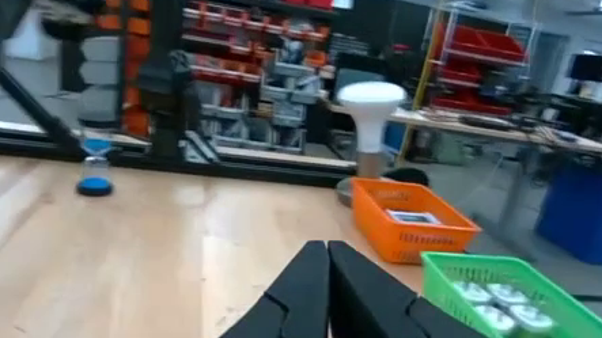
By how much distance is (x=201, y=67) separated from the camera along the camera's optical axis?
2208 mm

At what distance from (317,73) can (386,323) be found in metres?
2.32

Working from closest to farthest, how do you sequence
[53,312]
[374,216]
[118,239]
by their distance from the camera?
[53,312], [118,239], [374,216]

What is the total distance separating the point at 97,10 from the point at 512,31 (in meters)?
5.02

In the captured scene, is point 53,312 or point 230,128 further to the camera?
point 230,128

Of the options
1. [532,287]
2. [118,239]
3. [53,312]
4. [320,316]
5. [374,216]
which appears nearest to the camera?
[320,316]

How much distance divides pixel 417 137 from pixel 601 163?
5.321 feet

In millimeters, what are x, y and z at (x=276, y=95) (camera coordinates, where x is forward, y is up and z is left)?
(2289, 378, 130)

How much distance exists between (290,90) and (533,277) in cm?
194.3

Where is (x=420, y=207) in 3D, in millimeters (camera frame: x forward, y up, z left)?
(629, -54, -168)

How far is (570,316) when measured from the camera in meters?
0.37

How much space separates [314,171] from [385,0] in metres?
3.95

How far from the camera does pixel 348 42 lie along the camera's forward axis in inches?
171.33

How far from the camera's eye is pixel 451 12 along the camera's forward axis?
451.6 centimetres

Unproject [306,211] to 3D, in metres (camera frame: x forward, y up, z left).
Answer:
(0.630, -0.061, -0.007)

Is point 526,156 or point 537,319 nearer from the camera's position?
point 537,319

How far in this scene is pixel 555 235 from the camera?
3.06 meters

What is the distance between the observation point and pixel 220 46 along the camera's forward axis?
2239 mm

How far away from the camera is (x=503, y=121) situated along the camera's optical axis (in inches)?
111.18

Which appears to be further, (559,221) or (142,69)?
(559,221)

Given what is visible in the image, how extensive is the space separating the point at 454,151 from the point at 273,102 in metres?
2.80

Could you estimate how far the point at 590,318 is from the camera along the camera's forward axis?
0.36 meters

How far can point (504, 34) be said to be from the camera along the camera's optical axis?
4618mm
